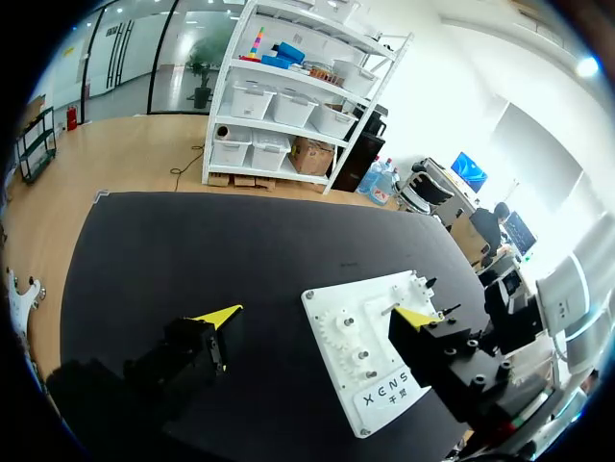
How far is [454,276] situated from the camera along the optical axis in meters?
0.55

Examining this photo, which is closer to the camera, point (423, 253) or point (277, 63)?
point (423, 253)

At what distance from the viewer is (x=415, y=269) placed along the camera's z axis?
474 millimetres

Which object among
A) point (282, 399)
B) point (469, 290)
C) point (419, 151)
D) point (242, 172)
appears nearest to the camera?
point (282, 399)

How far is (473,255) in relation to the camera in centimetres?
152.1

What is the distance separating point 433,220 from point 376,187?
49.01 inches

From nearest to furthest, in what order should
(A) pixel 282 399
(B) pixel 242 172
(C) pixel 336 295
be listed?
(A) pixel 282 399
(C) pixel 336 295
(B) pixel 242 172

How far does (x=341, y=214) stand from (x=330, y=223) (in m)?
0.06

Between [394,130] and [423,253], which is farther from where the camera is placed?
[394,130]

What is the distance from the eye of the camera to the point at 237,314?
0.314 ft

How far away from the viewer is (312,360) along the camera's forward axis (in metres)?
0.23

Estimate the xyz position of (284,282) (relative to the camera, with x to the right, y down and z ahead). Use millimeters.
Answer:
(-48, 72, 302)

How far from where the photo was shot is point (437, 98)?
172.5cm

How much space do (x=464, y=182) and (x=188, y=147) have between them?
11.657 ft

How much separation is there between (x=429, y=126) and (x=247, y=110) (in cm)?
219.8

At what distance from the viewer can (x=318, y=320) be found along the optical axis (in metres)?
0.28

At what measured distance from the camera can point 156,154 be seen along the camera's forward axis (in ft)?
4.09

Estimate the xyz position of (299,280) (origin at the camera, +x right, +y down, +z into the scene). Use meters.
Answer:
(-0.027, 0.072, 0.316)

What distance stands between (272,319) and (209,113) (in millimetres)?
2692

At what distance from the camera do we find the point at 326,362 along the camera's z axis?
238 millimetres

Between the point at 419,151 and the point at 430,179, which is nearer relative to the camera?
the point at 430,179

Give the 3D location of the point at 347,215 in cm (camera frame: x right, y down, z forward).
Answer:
(7.7, -5.0, 50.1)

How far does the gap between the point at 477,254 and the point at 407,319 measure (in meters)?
2.04
